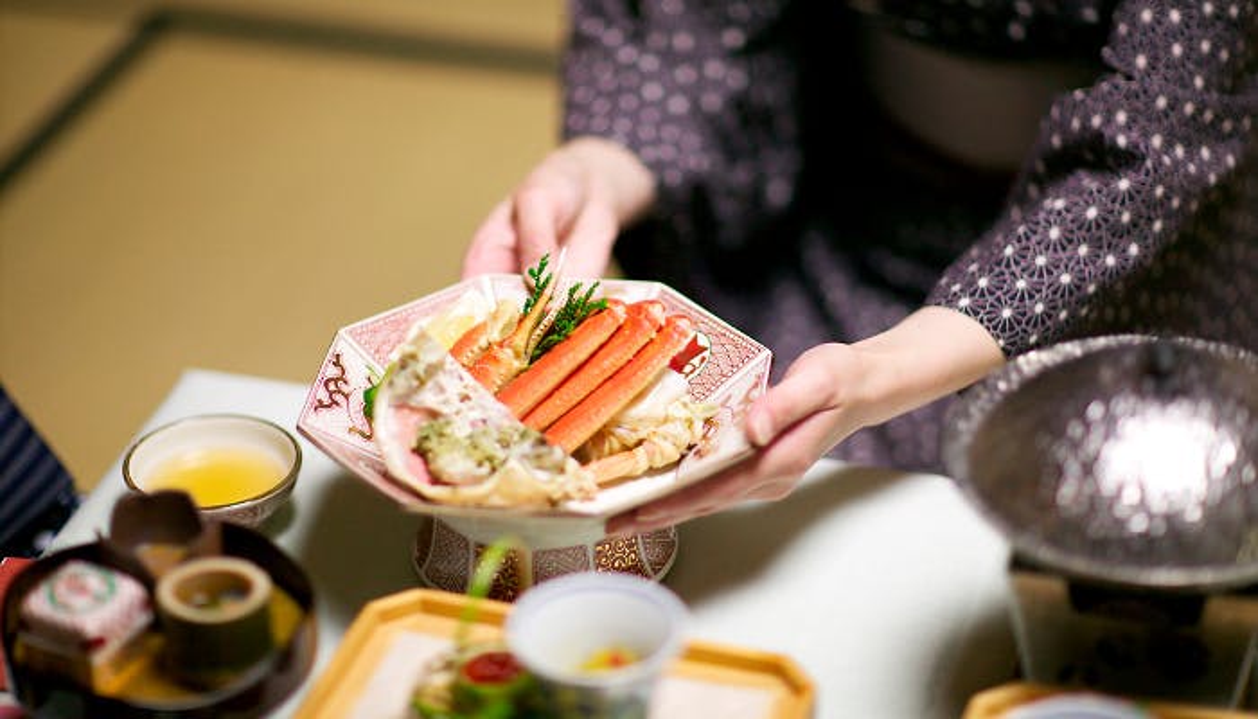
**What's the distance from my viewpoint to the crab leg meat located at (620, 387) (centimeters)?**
Roughly 112.2 centimeters.

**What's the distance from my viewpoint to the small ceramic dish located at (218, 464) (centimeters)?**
Roughly 120.0 centimeters.

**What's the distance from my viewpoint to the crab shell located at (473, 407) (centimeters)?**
Roughly 109.6 centimeters.

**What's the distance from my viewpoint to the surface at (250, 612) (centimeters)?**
Roughly 97.6 centimeters.

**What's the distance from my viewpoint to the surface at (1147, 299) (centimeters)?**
Roughly 134.8 centimeters.

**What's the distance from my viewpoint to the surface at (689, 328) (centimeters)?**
Roughly 115.8 centimeters.

